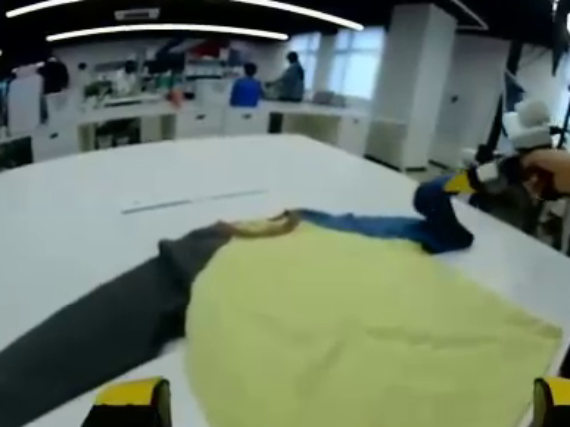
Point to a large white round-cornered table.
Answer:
[44, 236]

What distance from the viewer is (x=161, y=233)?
1.419ft

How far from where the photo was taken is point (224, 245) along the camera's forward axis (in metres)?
0.404

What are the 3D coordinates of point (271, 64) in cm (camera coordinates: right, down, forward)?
(-39.2, -305.4, 592.3)

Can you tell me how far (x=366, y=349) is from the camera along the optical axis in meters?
0.251

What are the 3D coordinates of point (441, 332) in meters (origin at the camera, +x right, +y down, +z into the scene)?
(0.155, 0.119, 0.271)

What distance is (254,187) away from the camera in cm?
63.4

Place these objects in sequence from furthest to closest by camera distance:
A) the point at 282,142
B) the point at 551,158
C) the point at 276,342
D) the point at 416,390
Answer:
the point at 282,142 → the point at 551,158 → the point at 276,342 → the point at 416,390

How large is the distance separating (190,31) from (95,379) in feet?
21.866

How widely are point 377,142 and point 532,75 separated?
104.99 inches

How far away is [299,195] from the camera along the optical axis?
2.016ft

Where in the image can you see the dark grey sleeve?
(72, 346)

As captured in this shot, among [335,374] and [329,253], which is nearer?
[335,374]

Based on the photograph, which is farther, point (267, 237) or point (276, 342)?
point (267, 237)

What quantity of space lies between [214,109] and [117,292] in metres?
2.271

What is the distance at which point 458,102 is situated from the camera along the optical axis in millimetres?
4217

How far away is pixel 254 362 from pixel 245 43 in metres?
6.676

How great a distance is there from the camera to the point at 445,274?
375mm

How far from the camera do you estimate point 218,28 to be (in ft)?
17.824
